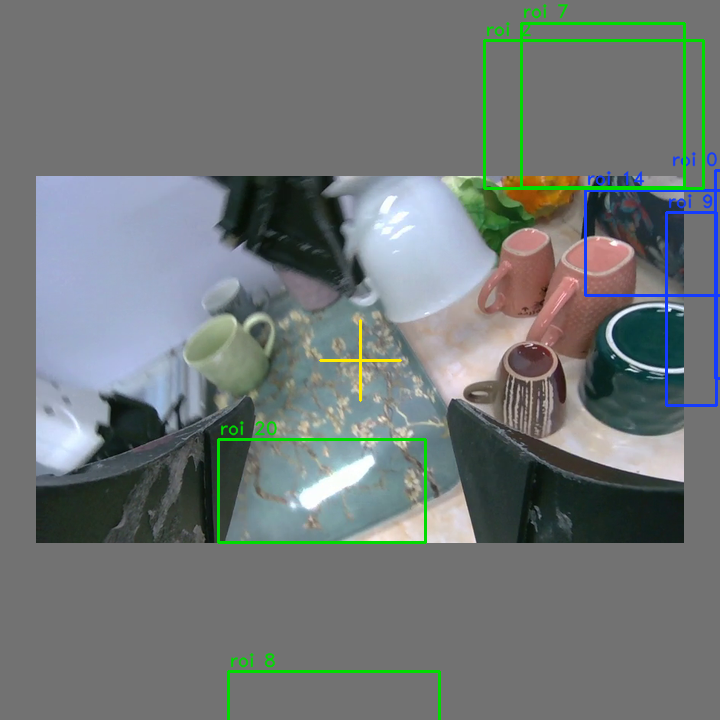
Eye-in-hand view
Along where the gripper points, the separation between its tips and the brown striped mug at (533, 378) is 3.1 inches.
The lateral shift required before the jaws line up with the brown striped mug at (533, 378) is 5.7 inches right.
